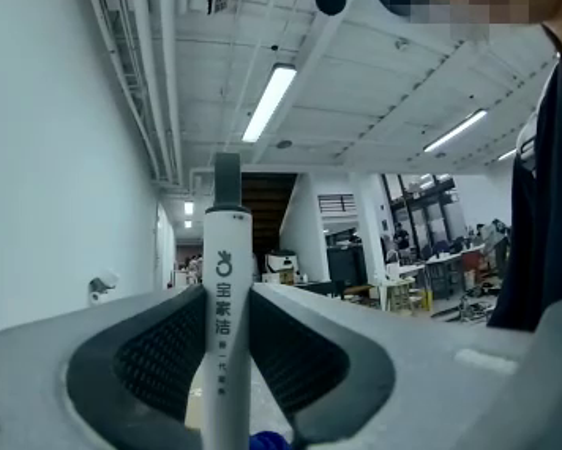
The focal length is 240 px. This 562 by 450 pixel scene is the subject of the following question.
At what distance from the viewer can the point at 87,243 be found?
1.243 m

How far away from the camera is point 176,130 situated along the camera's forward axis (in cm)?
214.1

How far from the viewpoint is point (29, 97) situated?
0.517 meters

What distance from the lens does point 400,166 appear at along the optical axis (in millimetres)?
4703

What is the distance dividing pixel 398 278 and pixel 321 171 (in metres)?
2.067

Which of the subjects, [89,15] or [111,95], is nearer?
[89,15]

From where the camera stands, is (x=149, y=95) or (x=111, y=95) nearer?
(x=111, y=95)

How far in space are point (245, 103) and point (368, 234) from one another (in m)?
2.834

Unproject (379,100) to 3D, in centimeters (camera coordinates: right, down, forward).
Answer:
(132.6, -151.3, 276.5)

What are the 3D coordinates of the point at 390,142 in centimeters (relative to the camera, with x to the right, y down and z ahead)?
(194.9, -133.3, 394.3)

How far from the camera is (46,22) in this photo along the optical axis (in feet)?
1.510

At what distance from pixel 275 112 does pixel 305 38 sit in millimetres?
886

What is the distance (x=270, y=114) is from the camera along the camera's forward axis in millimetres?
2154

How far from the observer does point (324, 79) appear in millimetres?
2238

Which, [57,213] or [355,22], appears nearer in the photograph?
[57,213]

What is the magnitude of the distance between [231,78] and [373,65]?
1.500 metres

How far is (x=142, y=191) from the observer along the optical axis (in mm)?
2888

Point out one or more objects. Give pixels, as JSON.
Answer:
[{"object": "toilet brush", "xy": [228, 288]}]
